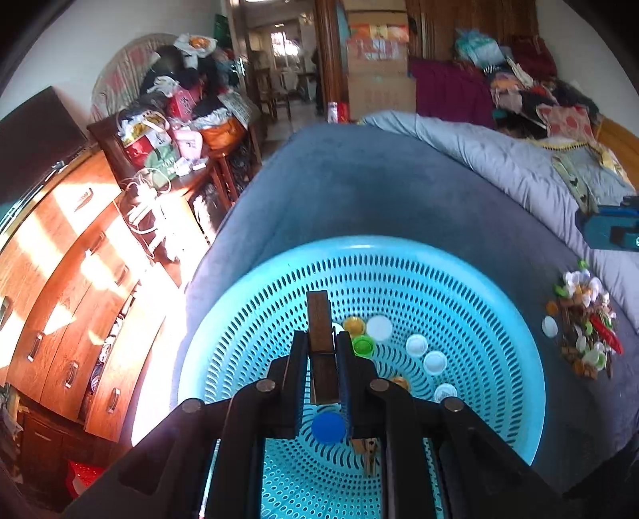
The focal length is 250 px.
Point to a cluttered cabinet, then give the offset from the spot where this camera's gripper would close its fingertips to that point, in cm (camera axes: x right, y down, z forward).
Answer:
[172,132], offset (-84.1, -84.6, 90.2)

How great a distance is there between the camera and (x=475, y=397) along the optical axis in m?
0.23

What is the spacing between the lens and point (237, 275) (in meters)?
0.43

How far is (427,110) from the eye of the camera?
1.19 meters

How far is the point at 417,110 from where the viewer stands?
4.026 ft

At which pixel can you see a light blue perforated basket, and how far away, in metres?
(499, 319), 0.218 metres

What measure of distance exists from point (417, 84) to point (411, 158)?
91.4 centimetres

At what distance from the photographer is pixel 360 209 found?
1.782 feet

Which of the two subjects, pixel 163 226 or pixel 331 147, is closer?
pixel 331 147

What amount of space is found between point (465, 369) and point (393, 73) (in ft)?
5.43

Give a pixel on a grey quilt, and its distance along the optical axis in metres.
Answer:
(499, 160), 0.581 metres

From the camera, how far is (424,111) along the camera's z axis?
1.21 meters

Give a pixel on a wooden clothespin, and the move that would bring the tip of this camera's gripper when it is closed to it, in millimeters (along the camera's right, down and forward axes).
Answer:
(320, 319), offset (0, -10, -1)

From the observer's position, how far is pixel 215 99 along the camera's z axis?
124.4 cm

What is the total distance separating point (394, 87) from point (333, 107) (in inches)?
19.85

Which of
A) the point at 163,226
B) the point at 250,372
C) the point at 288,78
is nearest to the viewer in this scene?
the point at 250,372

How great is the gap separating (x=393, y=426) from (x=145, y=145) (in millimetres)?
1409

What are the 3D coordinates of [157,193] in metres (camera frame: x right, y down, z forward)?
(-0.794, -0.398, 0.954)

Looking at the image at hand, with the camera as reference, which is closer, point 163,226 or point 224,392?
point 224,392

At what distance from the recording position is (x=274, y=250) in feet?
1.53

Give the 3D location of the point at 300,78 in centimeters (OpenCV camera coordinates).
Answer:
(-34.1, -341.3, 322.7)
